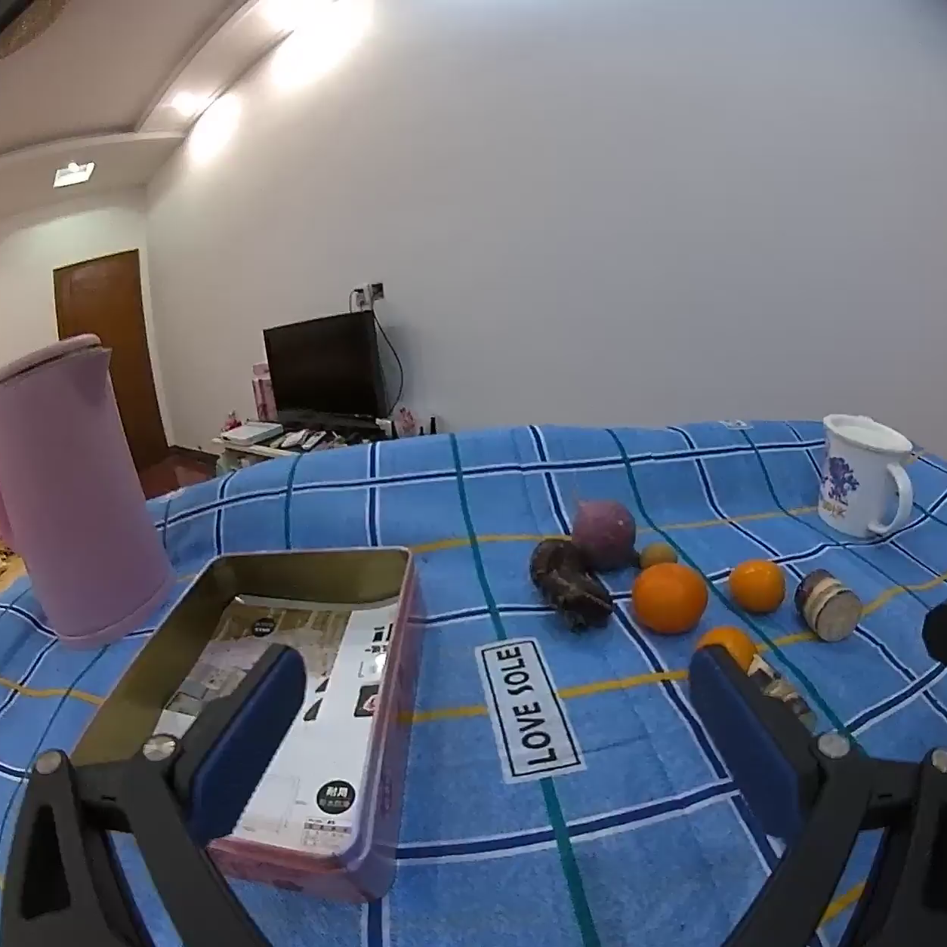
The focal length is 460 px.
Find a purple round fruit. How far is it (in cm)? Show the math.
Position in the image: (603, 533)
Endpoints: (603, 501), (603, 571)
Size in the image = 571 - 501 = 70 px
True size: about 5.0 cm
Distance = focal length * true size / size in the image = 460 * 5.0 / 70 = 32.9 cm
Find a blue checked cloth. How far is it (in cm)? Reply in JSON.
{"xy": [619, 871], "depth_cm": 13.5}
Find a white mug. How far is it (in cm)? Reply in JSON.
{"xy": [862, 472], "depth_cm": 31.6}
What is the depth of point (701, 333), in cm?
116.6
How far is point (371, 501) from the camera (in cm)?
38.3
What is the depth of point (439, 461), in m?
0.416
